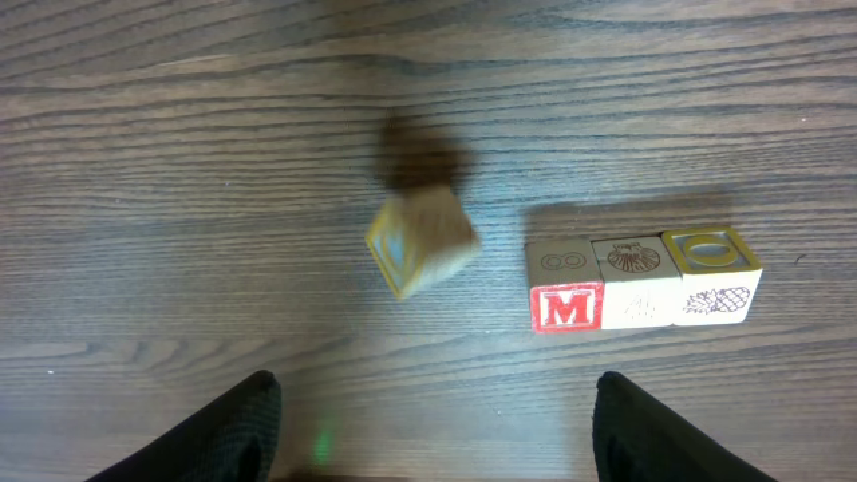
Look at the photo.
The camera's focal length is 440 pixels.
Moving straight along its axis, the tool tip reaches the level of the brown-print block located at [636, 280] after 8 cm.
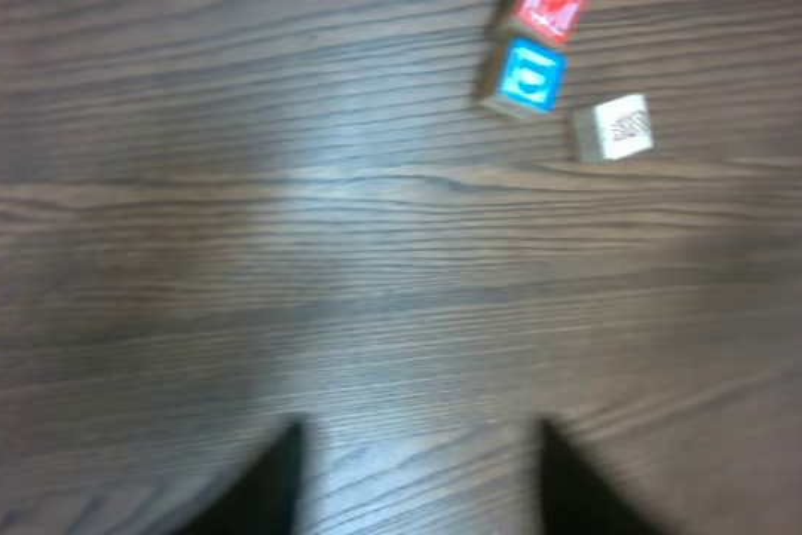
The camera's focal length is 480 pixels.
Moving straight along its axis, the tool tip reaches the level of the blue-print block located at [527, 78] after 19 cm.
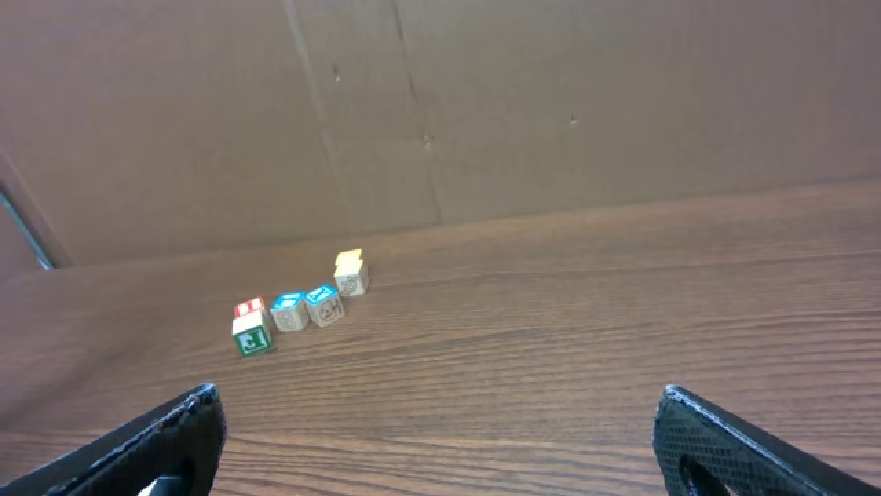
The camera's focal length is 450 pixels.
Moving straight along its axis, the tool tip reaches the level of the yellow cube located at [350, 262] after 40 cm.
